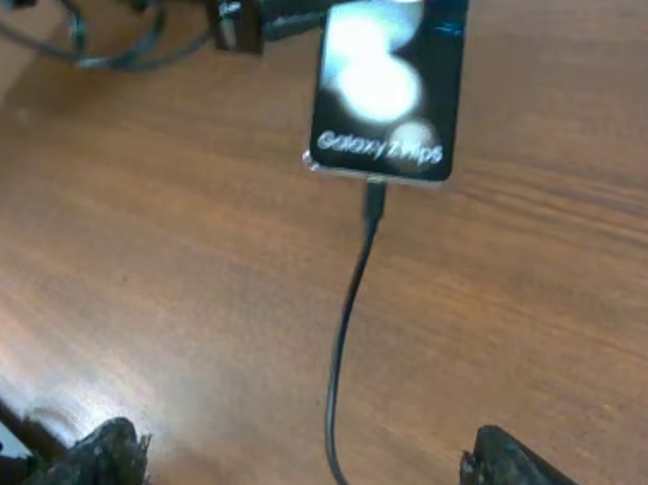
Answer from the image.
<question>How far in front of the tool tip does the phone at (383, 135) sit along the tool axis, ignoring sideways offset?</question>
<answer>about 19.8 centimeters</answer>
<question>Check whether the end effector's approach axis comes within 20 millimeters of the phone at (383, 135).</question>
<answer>no</answer>
